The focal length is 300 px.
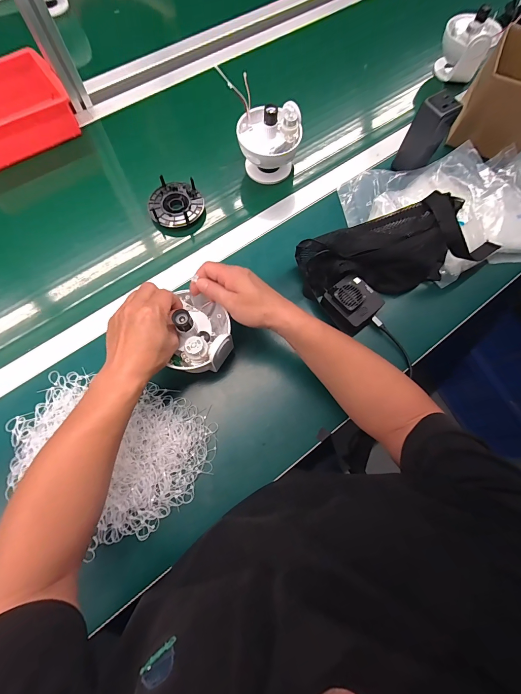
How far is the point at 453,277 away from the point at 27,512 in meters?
0.662

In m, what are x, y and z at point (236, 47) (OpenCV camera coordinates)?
(-0.059, -0.721, 0.724)

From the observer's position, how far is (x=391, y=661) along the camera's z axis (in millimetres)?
164

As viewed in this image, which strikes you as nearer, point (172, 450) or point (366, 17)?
point (172, 450)

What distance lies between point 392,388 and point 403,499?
0.137 metres

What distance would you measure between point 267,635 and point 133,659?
0.379 feet

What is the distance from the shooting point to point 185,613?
10.20 inches

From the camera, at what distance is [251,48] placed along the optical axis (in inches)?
28.89

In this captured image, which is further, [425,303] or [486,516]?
[425,303]

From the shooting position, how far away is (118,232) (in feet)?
2.859

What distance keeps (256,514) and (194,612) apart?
0.123 m

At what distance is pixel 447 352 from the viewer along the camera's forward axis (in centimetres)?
105.7

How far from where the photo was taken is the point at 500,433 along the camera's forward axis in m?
0.975

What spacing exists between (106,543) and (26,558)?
0.498ft

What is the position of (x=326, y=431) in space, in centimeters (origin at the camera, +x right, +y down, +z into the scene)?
(10.0, 12.8, 45.3)

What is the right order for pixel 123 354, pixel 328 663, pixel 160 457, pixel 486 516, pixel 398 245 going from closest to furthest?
pixel 328 663 < pixel 486 516 < pixel 123 354 < pixel 160 457 < pixel 398 245

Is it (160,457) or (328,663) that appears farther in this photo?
(160,457)

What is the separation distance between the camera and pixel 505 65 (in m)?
0.618

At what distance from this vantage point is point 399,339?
1.686 ft

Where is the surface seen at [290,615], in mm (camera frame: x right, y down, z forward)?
(21, 191, 212)

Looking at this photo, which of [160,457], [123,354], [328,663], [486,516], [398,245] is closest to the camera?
[328,663]

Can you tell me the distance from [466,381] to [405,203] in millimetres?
768

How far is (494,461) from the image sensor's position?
0.924 feet
